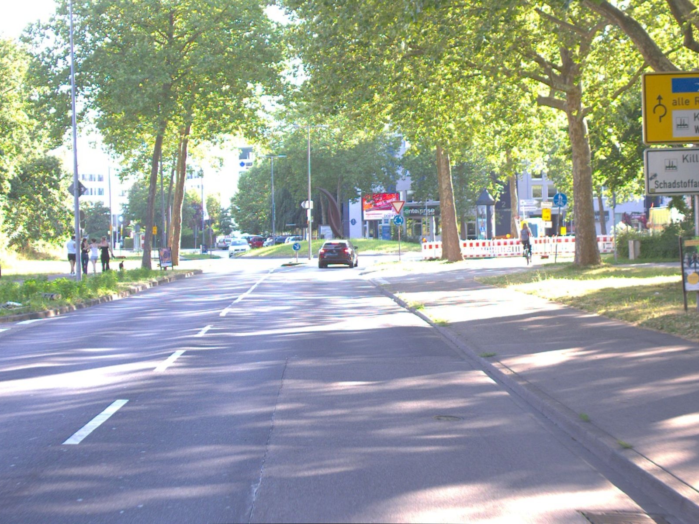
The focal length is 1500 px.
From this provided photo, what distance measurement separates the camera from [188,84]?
212 feet

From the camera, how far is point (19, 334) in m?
24.9

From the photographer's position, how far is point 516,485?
9.40 metres

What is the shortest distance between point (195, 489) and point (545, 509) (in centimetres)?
208

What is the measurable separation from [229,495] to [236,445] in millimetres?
2011

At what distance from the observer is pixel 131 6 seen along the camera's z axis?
2420 inches

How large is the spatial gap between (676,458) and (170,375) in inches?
297

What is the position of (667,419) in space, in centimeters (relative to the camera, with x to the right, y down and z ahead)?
(252, 124, 1190)

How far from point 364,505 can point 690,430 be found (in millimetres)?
3652

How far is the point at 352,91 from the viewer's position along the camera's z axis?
46.2 metres

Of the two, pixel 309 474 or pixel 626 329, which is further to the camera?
pixel 626 329

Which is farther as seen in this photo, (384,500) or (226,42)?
(226,42)

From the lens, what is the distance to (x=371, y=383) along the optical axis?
1583 cm

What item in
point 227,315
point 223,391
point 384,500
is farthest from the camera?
point 227,315

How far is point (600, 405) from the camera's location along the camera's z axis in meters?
13.0

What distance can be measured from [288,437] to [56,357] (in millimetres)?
8755

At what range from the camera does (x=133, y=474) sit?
9.47 meters

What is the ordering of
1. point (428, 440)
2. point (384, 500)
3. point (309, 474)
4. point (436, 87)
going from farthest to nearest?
point (436, 87) → point (428, 440) → point (309, 474) → point (384, 500)

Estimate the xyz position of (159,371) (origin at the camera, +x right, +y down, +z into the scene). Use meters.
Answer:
(-2.12, 1.21, 16.67)

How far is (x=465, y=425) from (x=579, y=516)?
403 cm

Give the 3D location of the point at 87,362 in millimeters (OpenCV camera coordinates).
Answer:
(-3222, 1224, 18388)

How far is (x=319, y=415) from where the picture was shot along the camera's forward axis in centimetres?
1274

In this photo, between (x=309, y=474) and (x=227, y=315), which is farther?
(x=227, y=315)
